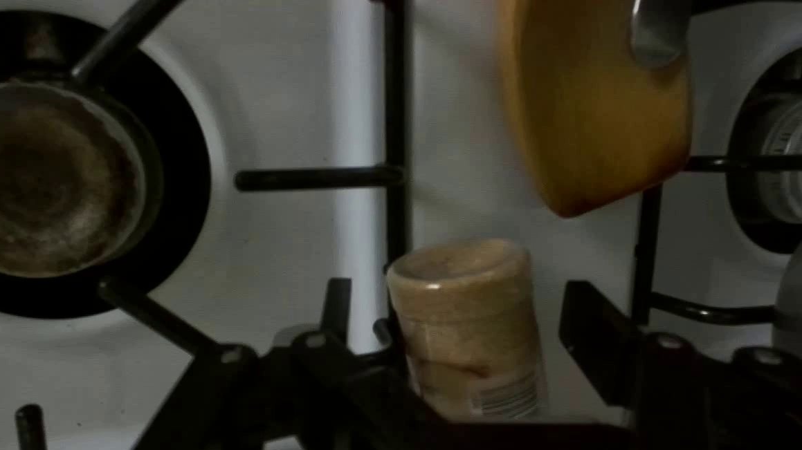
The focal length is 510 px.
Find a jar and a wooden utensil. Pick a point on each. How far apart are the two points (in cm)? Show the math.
Jar: at (469, 339), depth ≈ 14.4 cm
Wooden utensil: at (598, 117), depth ≈ 17.6 cm
Difference across the image ≈ 8.8 cm
Depth difference = 17.6 - 14.4 = 3.2 cm
Total distance = √(difference across the image² + depth difference²) = √(8.8² + 3.2²) = 9.4 cm
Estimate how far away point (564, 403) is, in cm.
21.4
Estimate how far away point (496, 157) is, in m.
0.182
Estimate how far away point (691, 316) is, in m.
0.201
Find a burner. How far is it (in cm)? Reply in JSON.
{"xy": [30, 179], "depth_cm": 15.5}
